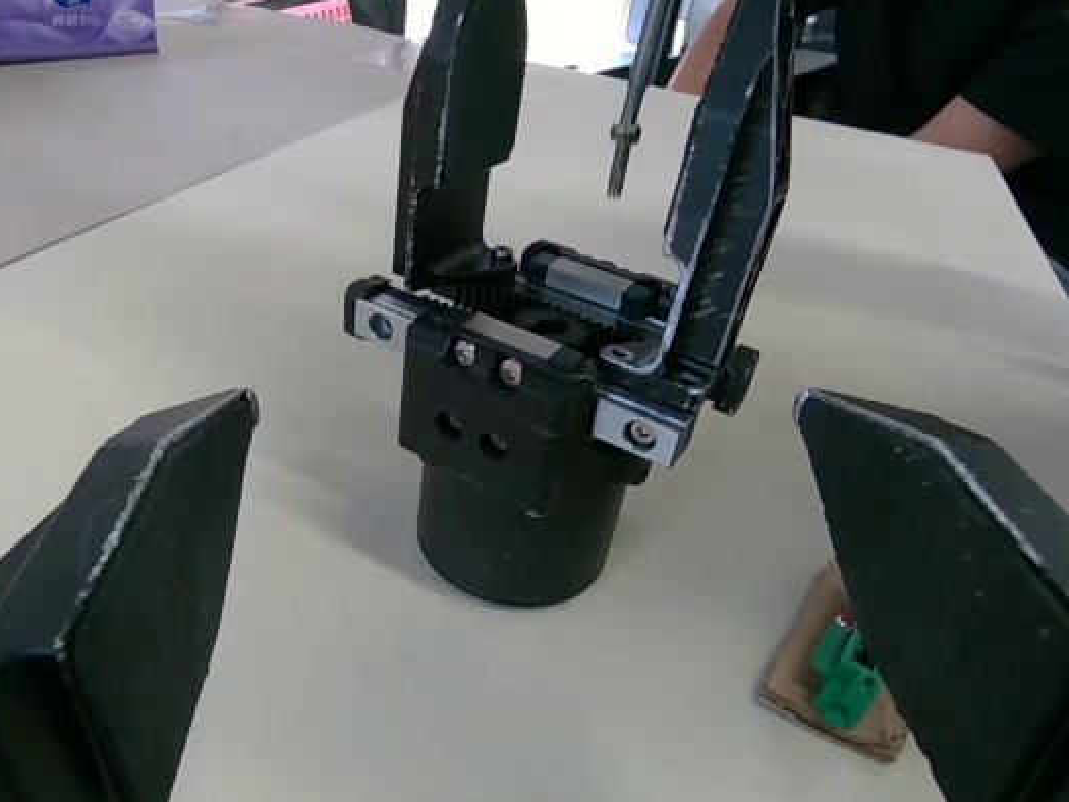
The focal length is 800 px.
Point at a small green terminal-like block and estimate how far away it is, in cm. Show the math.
Pixel: (854, 684)
Endpoints: (823, 637), (859, 721)
Size in pixels = √((859 − 823)² + (721 − 637)²) = 91 px
Physical size ≈ 1.8 cm
Depth = focal length × physical size ÷ size in pixels = 800 × 1.8 ÷ 91 = 15.8 cm
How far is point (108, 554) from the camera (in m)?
0.064
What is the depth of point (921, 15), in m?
0.861
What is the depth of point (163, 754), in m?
0.072
